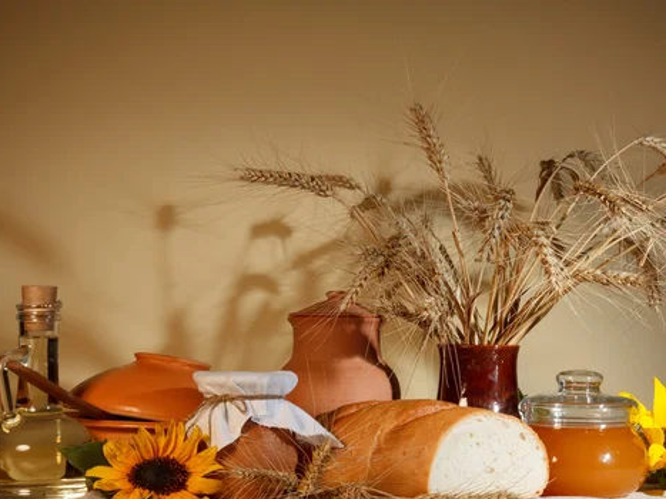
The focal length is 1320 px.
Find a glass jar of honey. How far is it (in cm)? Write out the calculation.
Pixel: (588, 438)
Edge pixels: (556, 375), (625, 495)
Span in pixels = √((625 - 556)² + (495 - 375)²) = 138 px
Actual span ≈ 13.0 cm
Depth = focal length · actual span / span in pixels = 1320 · 13.0 / 138 = 124.3 cm
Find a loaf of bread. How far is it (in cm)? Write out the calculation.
Pixel: (434, 449)
Edge pixels: (325, 427), (545, 458)
Span in pixels = √((545 - 325)² + (458 - 427)²) = 222 px
Actual span ≈ 20.3 cm
Depth = focal length · actual span / span in pixels = 1320 · 20.3 / 222 = 120.7 cm
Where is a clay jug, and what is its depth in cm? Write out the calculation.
Pixel: (338, 357)
Edge pixels: (320, 302), (351, 402)
Span in pixels = √((351 - 320)² + (402 - 302)²) = 105 px
Actual span ≈ 11.1 cm
Depth = focal length · actual span / span in pixels = 1320 · 11.1 / 105 = 139.5 cm
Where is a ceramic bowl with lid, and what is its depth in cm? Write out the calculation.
Pixel: (146, 388)
Edge pixels: (72, 391), (196, 385)
Span in pixels = √((196 - 72)² + (391 - 385)²) = 124 px
Actual span ≈ 12.3 cm
Depth = focal length · actual span / span in pixels = 1320 · 12.3 / 124 = 130.9 cm
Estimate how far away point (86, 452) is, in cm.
119.8
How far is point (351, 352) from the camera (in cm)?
140.9
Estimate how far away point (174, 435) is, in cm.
117.8
